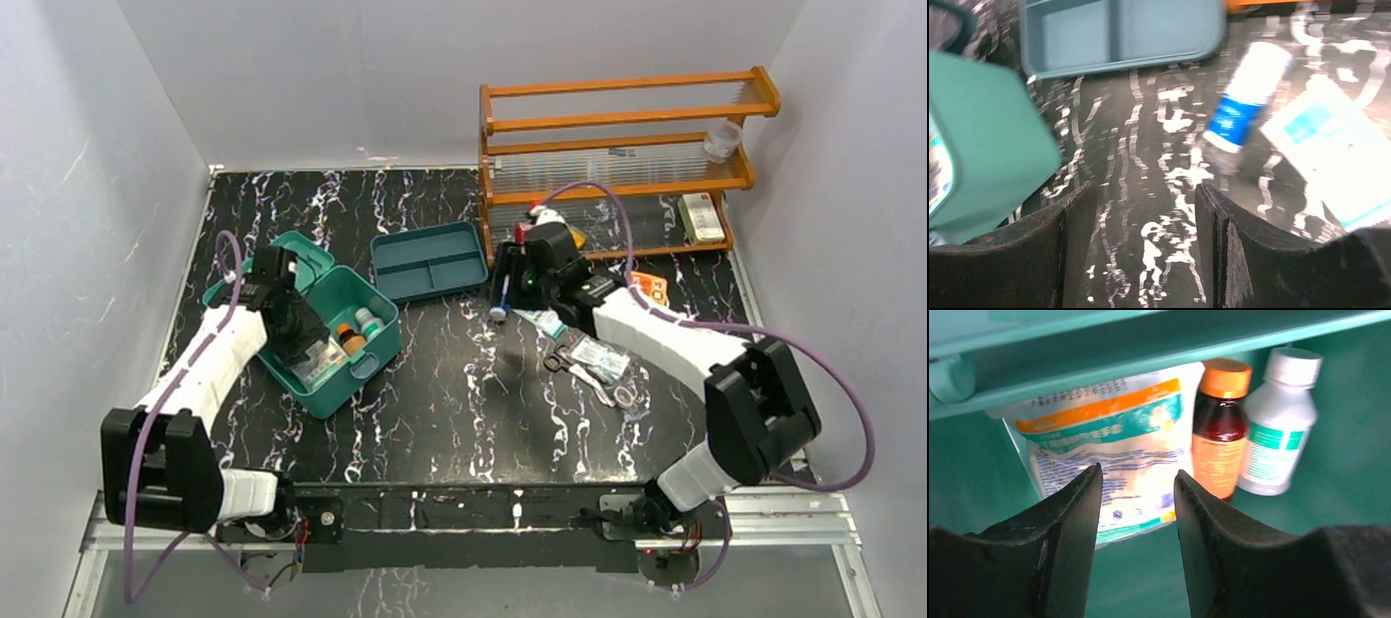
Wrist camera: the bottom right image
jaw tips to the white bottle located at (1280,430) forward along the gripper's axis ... 0.044 m
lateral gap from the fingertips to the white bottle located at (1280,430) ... 0.090 m right
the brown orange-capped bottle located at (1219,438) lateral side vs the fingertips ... right
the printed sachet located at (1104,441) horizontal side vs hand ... left
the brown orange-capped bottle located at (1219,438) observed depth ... 0.183 m
